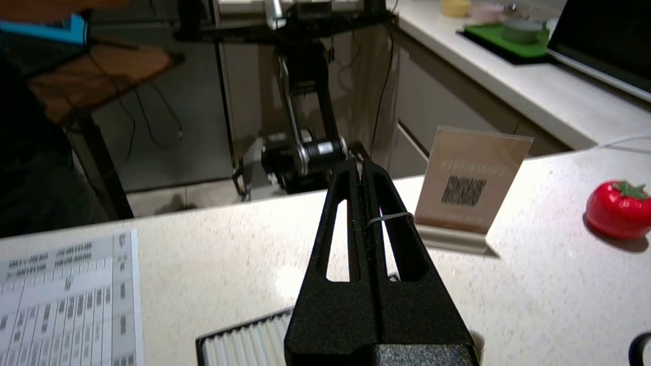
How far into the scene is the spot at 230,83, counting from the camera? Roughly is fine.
The depth is 5 ft.
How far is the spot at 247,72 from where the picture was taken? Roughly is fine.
5 ft from the camera.
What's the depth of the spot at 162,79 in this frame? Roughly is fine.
About 5 ft.
